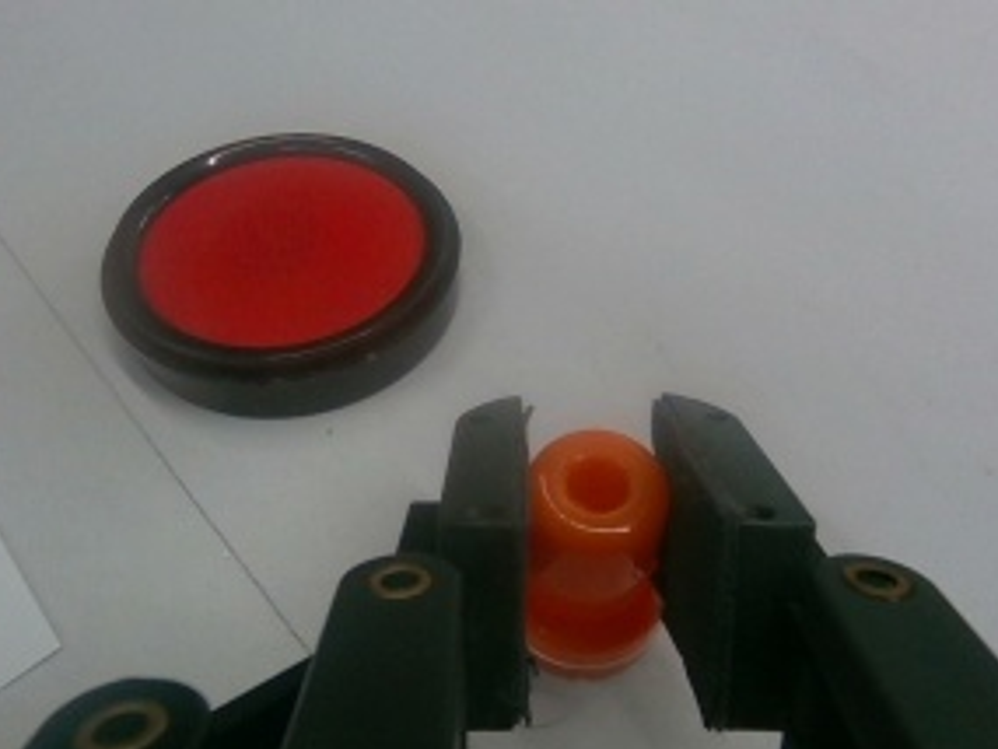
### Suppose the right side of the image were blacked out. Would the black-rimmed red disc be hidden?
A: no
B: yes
A

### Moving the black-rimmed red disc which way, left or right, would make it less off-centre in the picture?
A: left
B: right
B

